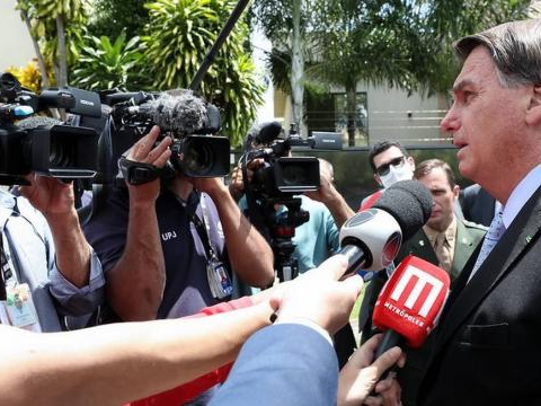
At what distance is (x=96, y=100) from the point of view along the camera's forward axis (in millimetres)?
2193

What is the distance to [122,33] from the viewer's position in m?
15.0

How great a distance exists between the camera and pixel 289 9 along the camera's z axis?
19.0 m

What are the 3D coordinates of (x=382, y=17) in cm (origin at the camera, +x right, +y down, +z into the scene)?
(337, -557, 2016)

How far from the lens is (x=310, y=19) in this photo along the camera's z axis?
19.4 meters

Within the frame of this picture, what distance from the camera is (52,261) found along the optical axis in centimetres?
226

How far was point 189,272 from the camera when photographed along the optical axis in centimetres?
257

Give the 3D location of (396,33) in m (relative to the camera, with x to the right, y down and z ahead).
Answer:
(3.82, -5.15, 20.38)

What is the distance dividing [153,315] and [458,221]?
5.75 feet

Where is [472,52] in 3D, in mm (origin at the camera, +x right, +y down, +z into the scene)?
(526, -391, 1739)

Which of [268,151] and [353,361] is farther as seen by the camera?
[268,151]

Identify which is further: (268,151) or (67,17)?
(67,17)

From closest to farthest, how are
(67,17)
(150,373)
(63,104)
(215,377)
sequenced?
(150,373) → (215,377) → (63,104) → (67,17)

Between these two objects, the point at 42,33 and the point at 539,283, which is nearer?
the point at 539,283

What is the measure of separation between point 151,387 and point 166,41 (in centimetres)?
1210

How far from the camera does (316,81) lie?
22125mm

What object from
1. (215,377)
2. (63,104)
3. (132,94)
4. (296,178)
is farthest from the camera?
(296,178)

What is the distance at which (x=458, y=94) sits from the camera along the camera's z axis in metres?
1.75

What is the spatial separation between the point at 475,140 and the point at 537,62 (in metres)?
0.23

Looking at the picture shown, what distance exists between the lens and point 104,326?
1304mm

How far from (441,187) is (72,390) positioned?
2.81 metres

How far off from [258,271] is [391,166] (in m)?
1.97

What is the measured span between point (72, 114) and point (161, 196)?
579mm
